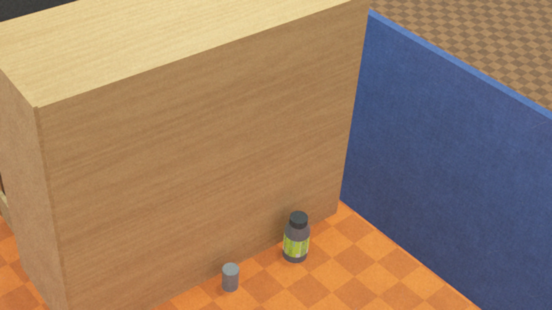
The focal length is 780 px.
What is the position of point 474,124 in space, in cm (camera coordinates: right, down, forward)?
(38.1, -5.8, 149.9)

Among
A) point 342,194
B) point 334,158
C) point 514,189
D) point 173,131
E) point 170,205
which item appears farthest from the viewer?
point 342,194

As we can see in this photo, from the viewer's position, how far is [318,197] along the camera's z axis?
4.372 ft

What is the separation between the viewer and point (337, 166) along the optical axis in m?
1.317

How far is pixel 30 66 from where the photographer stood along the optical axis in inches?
36.42

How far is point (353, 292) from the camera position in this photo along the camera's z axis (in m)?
1.263

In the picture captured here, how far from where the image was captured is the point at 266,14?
1051 mm

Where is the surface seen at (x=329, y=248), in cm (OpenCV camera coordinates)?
(9.2, 16.0, 133.3)

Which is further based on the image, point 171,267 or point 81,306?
point 171,267

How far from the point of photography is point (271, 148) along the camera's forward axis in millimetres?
1173

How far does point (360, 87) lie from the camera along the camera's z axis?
1707mm

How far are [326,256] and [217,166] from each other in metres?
0.304

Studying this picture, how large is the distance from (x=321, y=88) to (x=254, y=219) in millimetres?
242

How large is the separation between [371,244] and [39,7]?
813 millimetres

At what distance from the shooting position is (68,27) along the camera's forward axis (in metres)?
0.995

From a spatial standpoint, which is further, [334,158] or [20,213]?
[334,158]

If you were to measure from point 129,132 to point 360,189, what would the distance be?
0.966m

